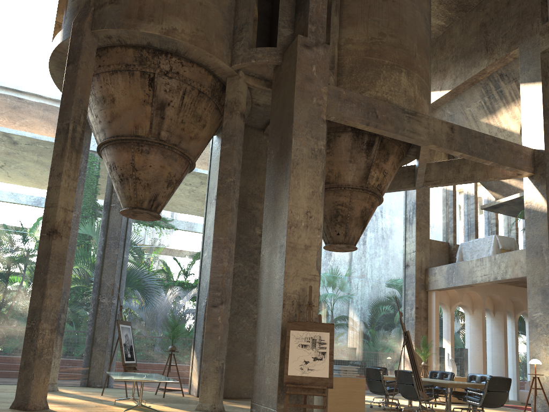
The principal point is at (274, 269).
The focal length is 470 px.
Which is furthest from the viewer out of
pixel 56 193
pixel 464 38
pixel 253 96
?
pixel 464 38

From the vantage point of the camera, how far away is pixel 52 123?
147ft

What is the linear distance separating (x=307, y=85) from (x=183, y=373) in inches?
1346

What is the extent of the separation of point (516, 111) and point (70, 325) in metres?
38.2

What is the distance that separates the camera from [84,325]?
132 ft

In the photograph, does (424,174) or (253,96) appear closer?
(253,96)

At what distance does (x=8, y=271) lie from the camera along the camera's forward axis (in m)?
37.6

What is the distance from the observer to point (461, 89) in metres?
14.5

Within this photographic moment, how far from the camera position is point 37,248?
37.4 m

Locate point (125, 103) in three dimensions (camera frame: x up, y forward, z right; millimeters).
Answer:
(3085, 8764, -2768)

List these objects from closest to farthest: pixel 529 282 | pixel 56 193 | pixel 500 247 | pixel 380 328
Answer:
1. pixel 56 193
2. pixel 529 282
3. pixel 500 247
4. pixel 380 328

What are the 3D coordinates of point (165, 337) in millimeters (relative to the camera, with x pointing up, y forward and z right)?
(-5734, 40103, -9286)

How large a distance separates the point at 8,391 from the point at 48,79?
20.4m

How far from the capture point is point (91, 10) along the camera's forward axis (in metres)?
8.20

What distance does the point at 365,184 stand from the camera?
1078cm

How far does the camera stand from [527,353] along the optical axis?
5307cm

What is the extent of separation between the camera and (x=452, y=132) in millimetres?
10472

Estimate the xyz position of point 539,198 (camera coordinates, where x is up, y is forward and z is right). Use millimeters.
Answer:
(1700, 11203, 6291)

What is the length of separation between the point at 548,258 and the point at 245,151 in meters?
7.45

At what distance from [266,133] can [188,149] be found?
106 inches

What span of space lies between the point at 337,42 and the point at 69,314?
3734cm

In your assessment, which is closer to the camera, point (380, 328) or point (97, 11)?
point (97, 11)

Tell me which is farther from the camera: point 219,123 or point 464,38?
point 464,38
